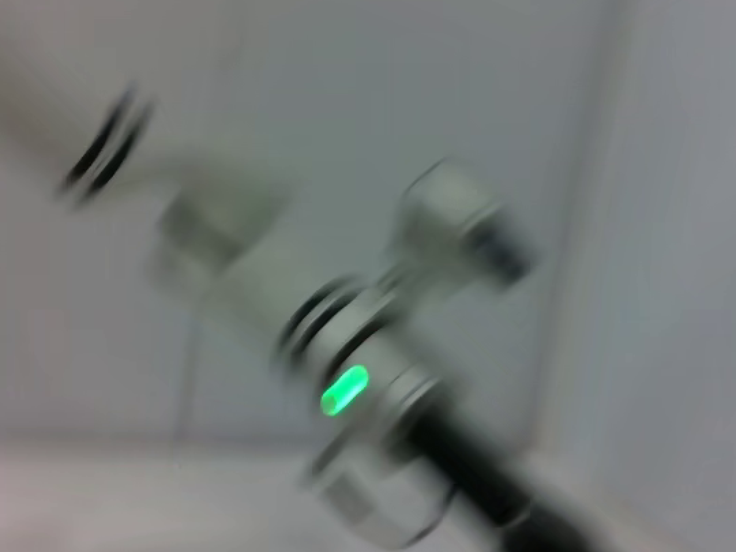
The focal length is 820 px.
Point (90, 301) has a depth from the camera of 755 mm.
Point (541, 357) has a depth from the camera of 938 mm.
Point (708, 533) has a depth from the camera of 738 mm.
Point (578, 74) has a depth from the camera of 887 mm.
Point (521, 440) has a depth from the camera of 953 mm.
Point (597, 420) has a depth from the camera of 859 mm.
